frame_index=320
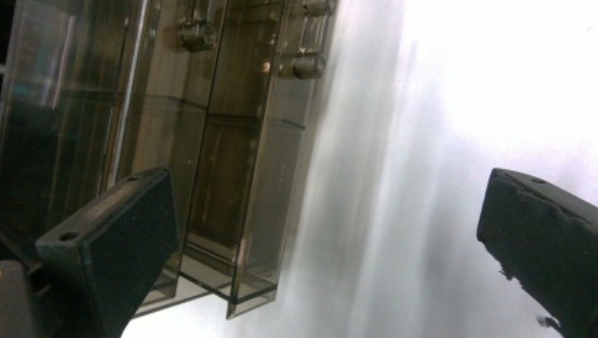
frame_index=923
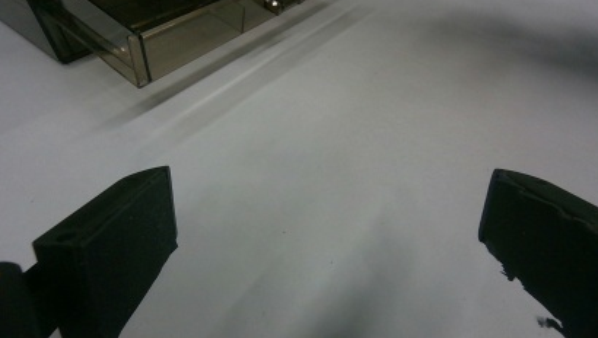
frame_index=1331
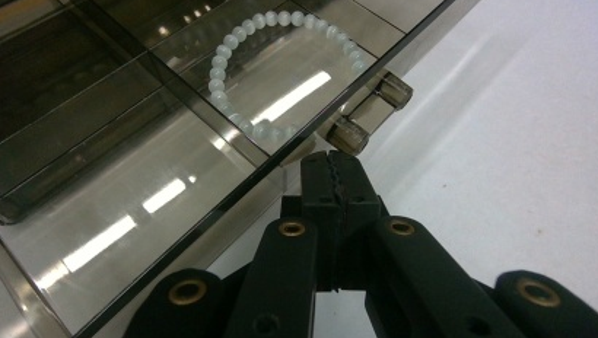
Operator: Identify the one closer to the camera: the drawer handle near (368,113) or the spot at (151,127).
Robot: the drawer handle near (368,113)
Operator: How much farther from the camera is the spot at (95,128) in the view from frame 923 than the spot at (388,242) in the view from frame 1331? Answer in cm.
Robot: 11.2 centimetres
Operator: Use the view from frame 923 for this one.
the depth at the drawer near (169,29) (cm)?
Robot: 15.8 centimetres
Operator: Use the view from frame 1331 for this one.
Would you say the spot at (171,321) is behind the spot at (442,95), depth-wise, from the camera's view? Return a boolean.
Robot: false
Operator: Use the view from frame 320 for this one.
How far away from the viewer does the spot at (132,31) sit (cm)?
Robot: 10.3 centimetres
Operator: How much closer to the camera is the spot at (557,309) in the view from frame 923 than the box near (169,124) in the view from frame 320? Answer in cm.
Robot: 4.3 centimetres
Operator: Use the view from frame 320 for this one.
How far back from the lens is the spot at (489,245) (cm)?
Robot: 9.0 centimetres
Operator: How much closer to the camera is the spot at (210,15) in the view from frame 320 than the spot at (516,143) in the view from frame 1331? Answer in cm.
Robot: 3.2 centimetres
